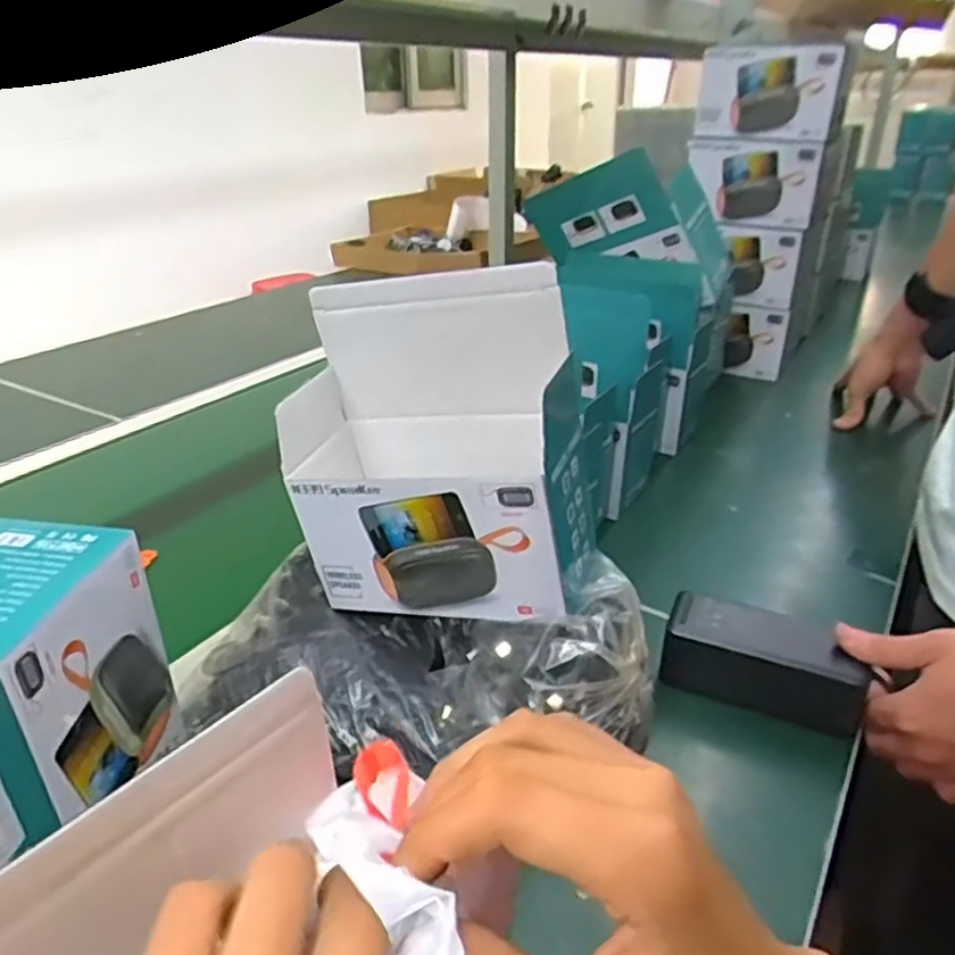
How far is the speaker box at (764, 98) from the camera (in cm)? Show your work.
Edge pixels: (700, 83), (848, 91)
Actual size ≈ 19.8 cm
Size in pixels = √((848 − 700)² + (91 − 83)²) = 148 px
Focal length ≈ 740 px
Distance from the camera = focal length × actual size / size in pixels = 740 × 19.8 / 148 = 99.0 cm
